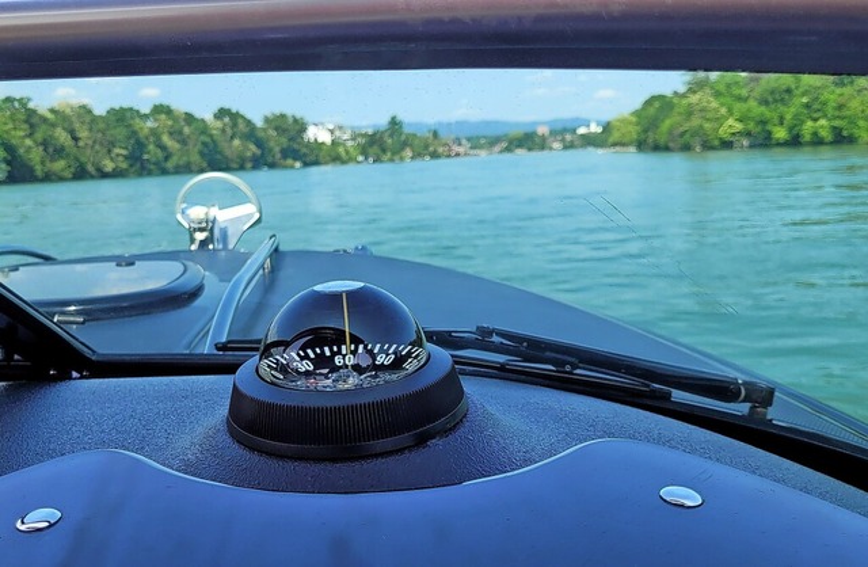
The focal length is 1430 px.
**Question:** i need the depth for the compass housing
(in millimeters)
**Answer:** 902 mm or so.

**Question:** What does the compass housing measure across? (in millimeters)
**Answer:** I'd put it at 140 mm.

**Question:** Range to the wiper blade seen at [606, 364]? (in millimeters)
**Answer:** The camera is 1115 mm from the wiper blade seen at [606, 364].

